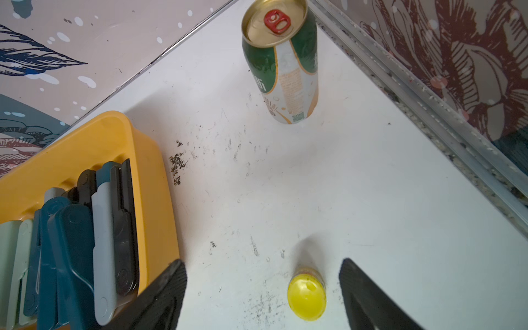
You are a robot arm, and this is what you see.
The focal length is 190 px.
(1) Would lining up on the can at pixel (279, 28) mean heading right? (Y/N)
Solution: Y
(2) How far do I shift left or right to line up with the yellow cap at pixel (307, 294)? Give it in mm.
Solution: right 37 mm
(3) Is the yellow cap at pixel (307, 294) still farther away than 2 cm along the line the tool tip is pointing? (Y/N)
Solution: Y
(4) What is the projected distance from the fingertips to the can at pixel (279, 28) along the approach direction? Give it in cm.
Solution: 11.0 cm
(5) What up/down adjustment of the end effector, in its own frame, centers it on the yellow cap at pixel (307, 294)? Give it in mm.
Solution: down 78 mm
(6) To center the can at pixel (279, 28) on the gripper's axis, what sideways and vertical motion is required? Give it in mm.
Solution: right 11 mm, up 111 mm
